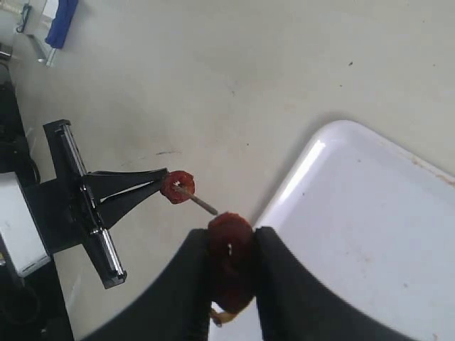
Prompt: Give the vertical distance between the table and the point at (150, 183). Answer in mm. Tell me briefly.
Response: Relative to the table, the height of the point at (150, 183) is 108 mm.

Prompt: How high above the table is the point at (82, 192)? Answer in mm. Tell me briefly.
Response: Relative to the table, the height of the point at (82, 192) is 148 mm.

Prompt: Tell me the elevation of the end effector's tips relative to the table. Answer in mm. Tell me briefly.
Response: To bring its tips level with the table, the hand must descend 171 mm.

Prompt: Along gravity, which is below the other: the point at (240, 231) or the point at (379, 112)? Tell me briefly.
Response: Of the point at (240, 231) and the point at (379, 112), the point at (379, 112) is lower.

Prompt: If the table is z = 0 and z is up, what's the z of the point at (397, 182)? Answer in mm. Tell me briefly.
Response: Measured up from the table, the point at (397, 182) is at 0 mm.

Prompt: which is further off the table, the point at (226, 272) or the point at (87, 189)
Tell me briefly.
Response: Of the point at (226, 272) and the point at (87, 189), the point at (226, 272) is higher.

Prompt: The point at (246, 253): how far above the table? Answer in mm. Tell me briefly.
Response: Relative to the table, the height of the point at (246, 253) is 176 mm.

